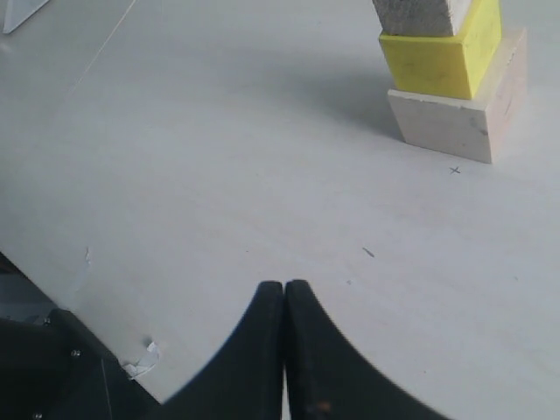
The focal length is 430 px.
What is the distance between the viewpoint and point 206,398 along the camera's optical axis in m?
0.066

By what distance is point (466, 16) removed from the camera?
0.287 metres

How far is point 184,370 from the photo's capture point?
432 millimetres

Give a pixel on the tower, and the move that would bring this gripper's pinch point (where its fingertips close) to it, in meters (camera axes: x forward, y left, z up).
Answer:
[454,69], offset (0.183, -0.121, 0.120)

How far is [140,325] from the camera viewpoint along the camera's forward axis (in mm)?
481

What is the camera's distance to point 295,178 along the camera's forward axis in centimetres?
47.1

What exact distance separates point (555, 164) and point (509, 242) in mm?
76

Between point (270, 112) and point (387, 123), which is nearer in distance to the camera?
point (387, 123)

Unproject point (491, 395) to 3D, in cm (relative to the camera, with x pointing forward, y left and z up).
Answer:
(30.8, -15.0, -14.4)

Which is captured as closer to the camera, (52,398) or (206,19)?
(52,398)

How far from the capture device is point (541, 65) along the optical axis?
396 millimetres

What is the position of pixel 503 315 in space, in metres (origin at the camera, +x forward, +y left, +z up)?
(0.325, -0.168, -0.092)

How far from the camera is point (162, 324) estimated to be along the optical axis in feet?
1.537

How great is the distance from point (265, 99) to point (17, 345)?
37.8 cm

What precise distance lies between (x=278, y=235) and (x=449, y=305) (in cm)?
17.6

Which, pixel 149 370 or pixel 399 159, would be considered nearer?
pixel 399 159

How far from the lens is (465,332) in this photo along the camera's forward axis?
13.06 inches

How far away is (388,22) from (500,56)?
0.097 metres
